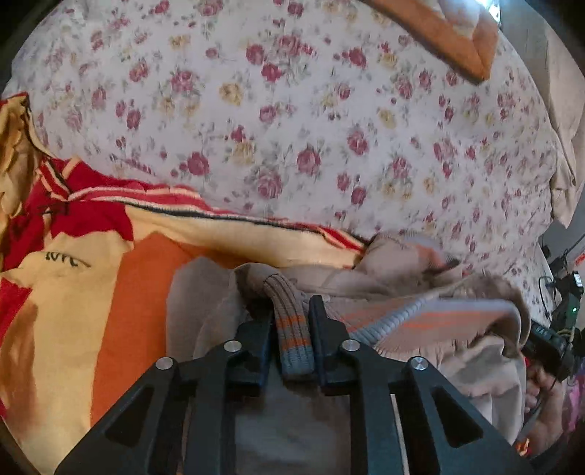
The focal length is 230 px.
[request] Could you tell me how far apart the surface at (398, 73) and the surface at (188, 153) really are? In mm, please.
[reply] 263
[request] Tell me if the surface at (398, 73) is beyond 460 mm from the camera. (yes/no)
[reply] no
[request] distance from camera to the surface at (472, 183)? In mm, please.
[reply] 275
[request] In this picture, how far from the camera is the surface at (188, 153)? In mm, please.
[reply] 192
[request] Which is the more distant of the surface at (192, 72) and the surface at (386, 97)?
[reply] surface at (386, 97)
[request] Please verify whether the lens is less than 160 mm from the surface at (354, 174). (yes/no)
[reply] no
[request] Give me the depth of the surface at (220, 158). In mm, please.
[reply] 200
